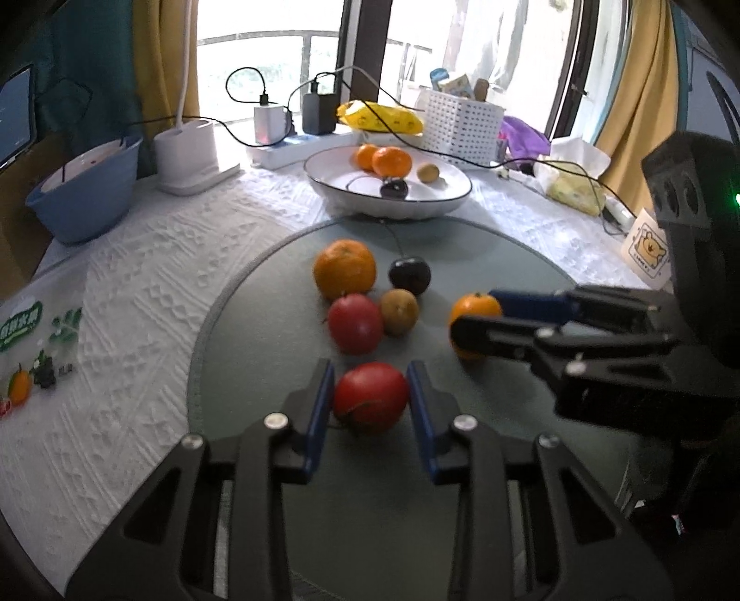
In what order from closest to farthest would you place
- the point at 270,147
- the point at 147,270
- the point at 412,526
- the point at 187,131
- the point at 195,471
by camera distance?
the point at 195,471
the point at 412,526
the point at 147,270
the point at 187,131
the point at 270,147

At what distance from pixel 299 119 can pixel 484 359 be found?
409 mm

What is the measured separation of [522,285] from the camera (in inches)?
8.16

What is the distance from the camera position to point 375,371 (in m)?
0.110

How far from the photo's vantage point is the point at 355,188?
0.285 m

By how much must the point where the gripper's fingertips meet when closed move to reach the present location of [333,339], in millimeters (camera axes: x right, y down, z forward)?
(-17, -14, 11)

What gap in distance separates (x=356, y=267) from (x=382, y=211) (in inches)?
3.40

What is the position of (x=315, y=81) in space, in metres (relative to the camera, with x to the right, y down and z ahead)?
(-0.076, -0.314, 0.316)

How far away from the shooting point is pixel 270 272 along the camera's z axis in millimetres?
189

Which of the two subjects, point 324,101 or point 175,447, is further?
point 324,101

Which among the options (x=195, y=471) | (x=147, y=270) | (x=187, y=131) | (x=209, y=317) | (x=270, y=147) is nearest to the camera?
(x=195, y=471)

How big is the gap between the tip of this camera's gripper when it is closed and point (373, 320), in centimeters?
2.6

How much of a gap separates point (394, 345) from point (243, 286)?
10.6 cm

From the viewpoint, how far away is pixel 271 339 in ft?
0.499

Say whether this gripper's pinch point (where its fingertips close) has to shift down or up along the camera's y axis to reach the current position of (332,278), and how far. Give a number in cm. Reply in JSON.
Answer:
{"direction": "up", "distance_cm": 4.6}

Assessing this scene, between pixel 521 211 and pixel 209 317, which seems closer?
pixel 209 317

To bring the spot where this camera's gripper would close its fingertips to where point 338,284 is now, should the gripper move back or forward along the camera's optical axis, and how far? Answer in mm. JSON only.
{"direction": "forward", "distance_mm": 28}

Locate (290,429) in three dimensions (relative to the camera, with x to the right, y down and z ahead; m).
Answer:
(-0.023, 0.039, 0.076)

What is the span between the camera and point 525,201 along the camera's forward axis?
337mm

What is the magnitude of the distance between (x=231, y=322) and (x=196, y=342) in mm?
26

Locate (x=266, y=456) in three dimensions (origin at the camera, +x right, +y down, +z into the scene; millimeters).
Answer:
(-27, 41, 63)

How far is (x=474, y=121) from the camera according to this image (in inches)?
12.81

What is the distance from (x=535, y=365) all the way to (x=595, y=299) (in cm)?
7.4

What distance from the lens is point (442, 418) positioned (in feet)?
0.265

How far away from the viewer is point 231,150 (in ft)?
1.193

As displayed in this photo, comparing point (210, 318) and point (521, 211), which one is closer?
point (210, 318)

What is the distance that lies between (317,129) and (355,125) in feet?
0.247
